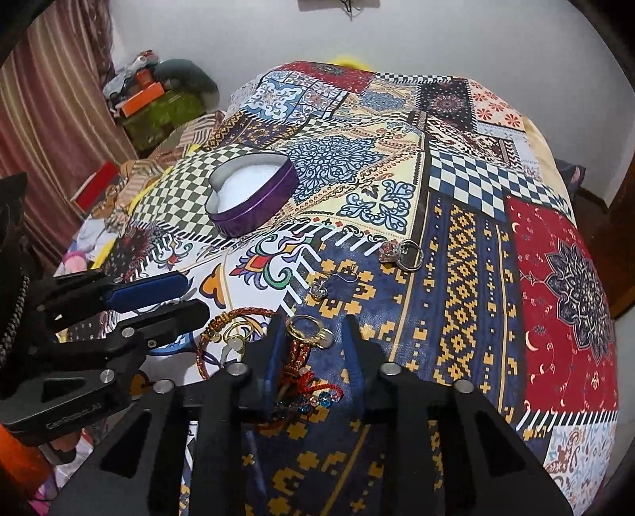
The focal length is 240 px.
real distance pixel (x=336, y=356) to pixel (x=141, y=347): 3.8 in
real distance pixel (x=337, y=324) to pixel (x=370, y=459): 2.8 in
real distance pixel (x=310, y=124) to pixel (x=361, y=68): 38.7 in
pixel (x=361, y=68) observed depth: 39.0 in
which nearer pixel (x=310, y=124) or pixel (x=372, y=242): pixel (x=372, y=242)
